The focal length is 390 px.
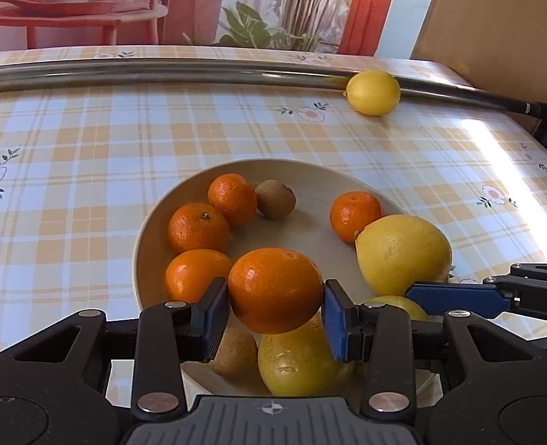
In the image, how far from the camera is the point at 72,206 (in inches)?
10.04

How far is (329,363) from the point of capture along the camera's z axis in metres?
0.17

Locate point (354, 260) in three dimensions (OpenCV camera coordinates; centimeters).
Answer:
(5.7, 2.7, 27.2)

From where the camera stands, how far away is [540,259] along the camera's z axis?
320 millimetres

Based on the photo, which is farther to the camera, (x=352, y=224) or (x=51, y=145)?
(x=51, y=145)

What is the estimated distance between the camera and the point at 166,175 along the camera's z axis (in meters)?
0.30

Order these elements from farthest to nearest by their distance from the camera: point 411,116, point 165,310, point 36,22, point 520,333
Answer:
point 36,22, point 411,116, point 520,333, point 165,310

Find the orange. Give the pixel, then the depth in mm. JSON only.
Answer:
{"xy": [275, 291], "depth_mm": 137}

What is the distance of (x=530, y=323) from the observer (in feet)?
0.86

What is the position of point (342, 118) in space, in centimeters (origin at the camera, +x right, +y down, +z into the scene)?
(7.6, -11.5, 42.0)

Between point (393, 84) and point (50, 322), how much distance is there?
1.314ft

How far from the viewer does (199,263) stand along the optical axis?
0.664ft

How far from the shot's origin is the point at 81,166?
28.6 centimetres

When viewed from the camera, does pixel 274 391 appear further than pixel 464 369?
Yes

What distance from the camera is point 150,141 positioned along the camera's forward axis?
325 millimetres

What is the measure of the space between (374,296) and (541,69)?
2.198ft

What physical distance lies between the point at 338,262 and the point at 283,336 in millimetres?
107

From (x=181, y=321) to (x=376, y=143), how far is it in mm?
340
